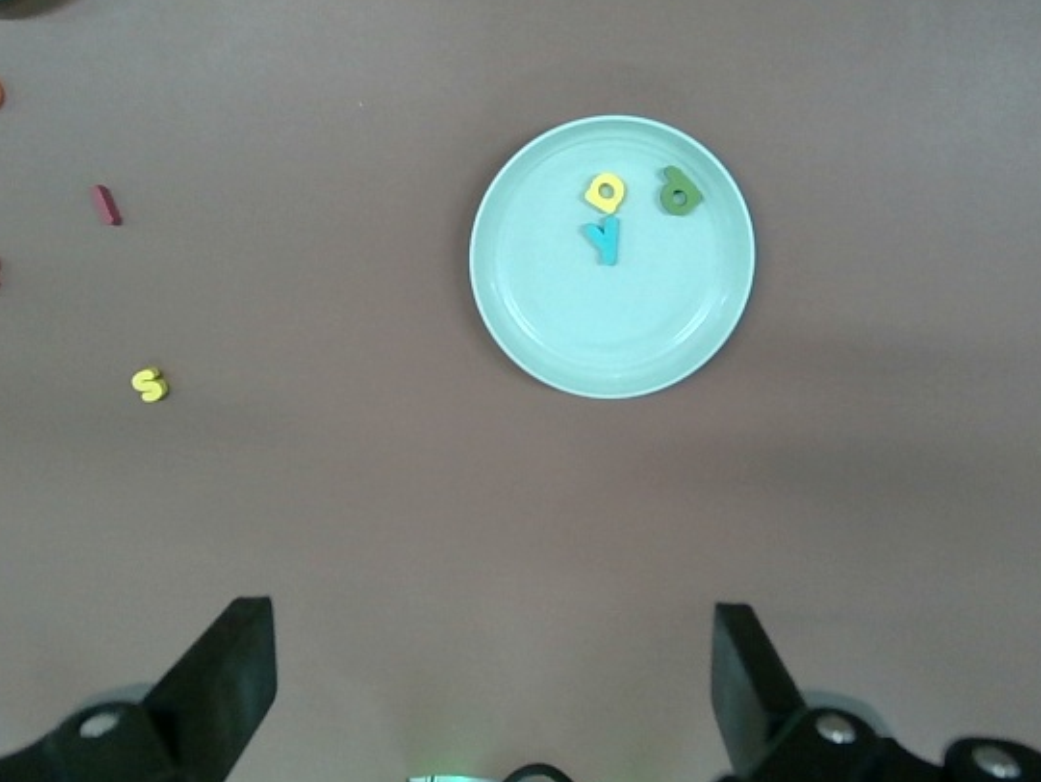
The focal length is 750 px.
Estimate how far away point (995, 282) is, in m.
0.545
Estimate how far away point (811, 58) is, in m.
0.507
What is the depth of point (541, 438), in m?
0.584
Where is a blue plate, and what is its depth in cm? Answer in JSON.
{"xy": [597, 330], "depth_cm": 55.5}
